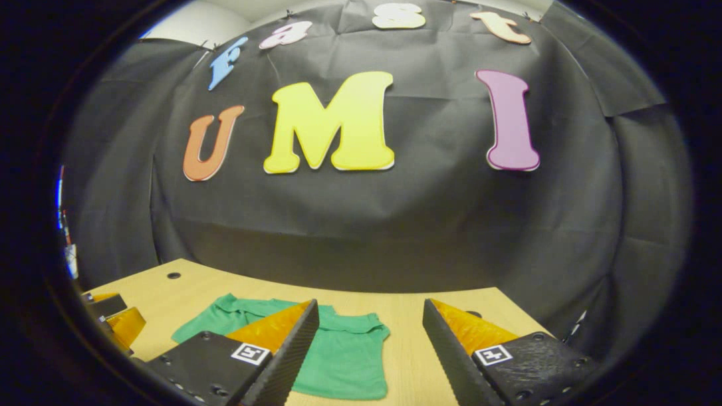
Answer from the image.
I want to know how far the spot at [269, 232] is from the camera. In centimetres, please.
52.6 centimetres
Could you check if the spot at [333, 83] is closer to the camera than 23 centimetres? True or false?
false
How far away from the viewer does the spot at [379, 90] sit (centimetres)?
48.3 centimetres
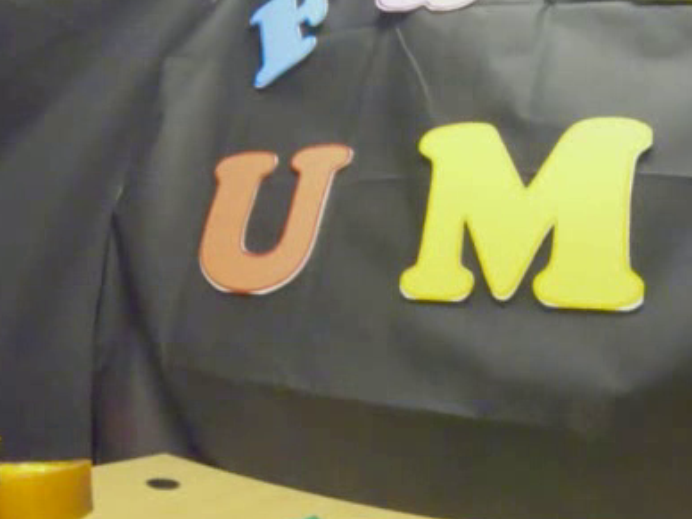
I want to know how far the spot at [671, 88] is from the camera. In centimetres, please.
72.1 centimetres
Could you check if the spot at [403, 159] is closer to the camera than 40 centimetres? True or false?
false
How far away from the viewer does the spot at [612, 129] sit (centimetres)?
74.3 centimetres
